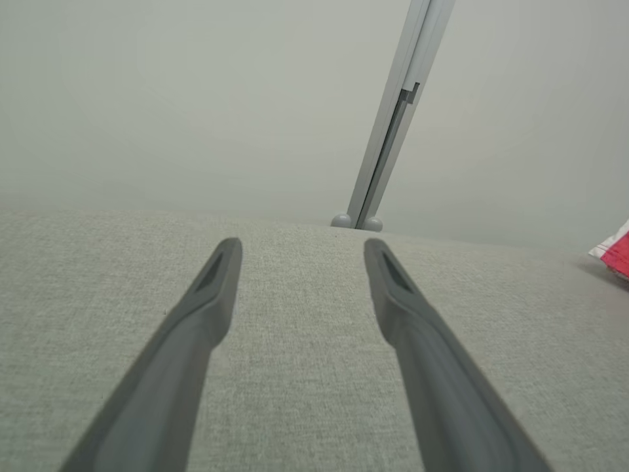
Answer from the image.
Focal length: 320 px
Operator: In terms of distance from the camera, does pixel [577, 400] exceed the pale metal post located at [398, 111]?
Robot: Nope
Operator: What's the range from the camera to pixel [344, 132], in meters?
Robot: About 0.560 m.
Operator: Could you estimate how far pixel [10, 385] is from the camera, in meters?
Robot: Around 0.134 m.
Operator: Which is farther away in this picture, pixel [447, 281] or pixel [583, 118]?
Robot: Pixel [583, 118] is deeper.
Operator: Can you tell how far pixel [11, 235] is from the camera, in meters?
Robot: Approximately 0.223 m.
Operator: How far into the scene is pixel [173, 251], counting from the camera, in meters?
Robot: The depth is 0.242 m.
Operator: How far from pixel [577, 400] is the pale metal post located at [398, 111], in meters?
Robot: Straight line: 0.498 m.
